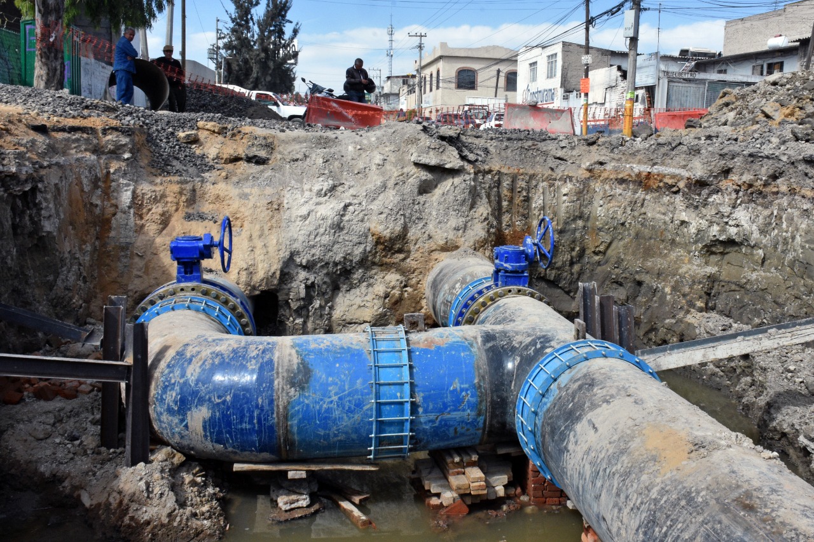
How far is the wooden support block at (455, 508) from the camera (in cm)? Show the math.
Edges: (439, 514), (463, 500)
Actual size ≈ 23.8 cm
Size in the image = √((463 − 439)² + (514 − 500)²) = 28 px
Focal length ≈ 590 px
Depth = focal length × actual size / size in the image = 590 × 23.8 / 28 = 501.5 cm
